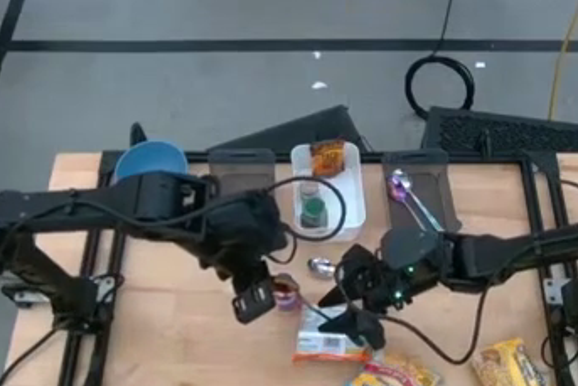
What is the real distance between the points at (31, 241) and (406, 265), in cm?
51.9
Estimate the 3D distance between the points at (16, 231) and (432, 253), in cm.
51.4
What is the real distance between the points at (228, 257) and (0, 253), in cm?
27.4
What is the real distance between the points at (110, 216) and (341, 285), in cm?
38.4
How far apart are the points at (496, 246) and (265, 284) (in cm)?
31.9
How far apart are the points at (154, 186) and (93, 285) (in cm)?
42.3
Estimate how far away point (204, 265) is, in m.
0.695
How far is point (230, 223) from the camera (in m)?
0.616
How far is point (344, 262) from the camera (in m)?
0.783
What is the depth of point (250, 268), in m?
0.729
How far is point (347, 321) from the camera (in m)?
0.800
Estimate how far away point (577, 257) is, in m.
0.696
